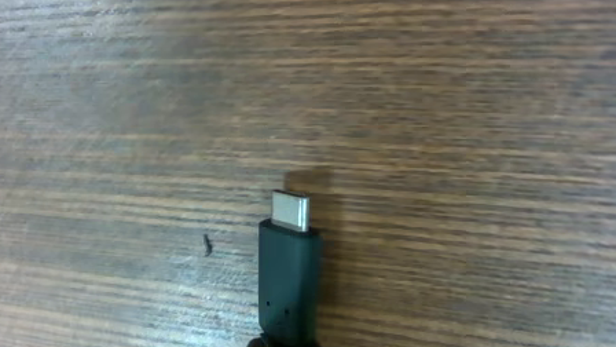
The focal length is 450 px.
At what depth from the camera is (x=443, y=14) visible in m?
0.076

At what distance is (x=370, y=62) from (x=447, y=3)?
15 mm

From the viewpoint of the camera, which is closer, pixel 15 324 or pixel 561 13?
pixel 561 13

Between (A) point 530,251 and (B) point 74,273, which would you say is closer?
(A) point 530,251

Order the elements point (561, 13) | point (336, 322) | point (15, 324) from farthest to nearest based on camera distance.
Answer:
point (15, 324)
point (336, 322)
point (561, 13)

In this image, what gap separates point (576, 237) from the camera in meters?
0.080

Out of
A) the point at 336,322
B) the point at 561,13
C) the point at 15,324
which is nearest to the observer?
the point at 561,13

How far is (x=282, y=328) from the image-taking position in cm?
8.9

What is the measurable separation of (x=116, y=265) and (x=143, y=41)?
0.168 ft

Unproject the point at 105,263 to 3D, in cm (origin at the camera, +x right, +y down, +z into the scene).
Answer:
(-4.8, 2.1, 10.3)

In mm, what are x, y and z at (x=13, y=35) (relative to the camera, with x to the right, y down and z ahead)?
(-64, -30, 94)

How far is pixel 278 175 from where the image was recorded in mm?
89

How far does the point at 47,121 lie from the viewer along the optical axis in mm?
97

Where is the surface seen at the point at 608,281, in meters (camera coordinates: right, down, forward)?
(0.053, 0.019, 0.080)

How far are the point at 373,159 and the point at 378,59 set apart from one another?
18mm

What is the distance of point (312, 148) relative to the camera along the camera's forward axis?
0.086 metres

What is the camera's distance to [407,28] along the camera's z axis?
78mm

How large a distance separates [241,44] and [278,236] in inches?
1.46

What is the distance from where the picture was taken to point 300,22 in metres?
0.081

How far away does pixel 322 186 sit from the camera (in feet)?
0.286

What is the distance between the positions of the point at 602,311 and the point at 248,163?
0.233ft

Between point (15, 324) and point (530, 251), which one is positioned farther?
point (15, 324)

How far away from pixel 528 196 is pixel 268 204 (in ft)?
0.157
